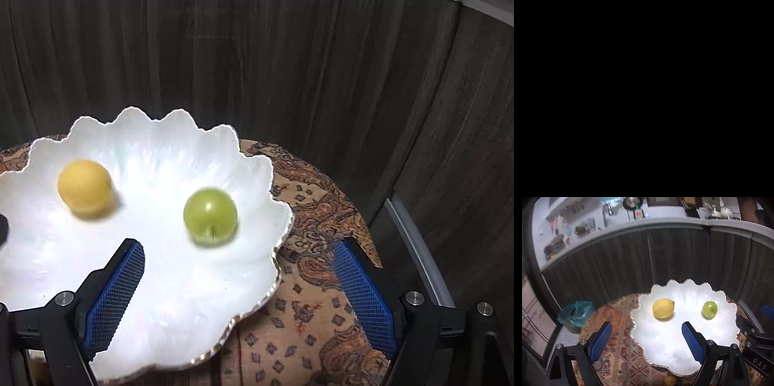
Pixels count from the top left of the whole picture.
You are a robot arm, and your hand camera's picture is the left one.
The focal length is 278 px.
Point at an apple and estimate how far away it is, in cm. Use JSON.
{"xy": [210, 217], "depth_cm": 22.8}
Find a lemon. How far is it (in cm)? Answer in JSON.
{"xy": [84, 188], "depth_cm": 23.8}
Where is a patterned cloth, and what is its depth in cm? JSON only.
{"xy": [315, 341], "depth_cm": 18.9}
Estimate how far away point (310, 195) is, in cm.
32.4
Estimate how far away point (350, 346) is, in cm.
18.2
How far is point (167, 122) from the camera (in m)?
0.31
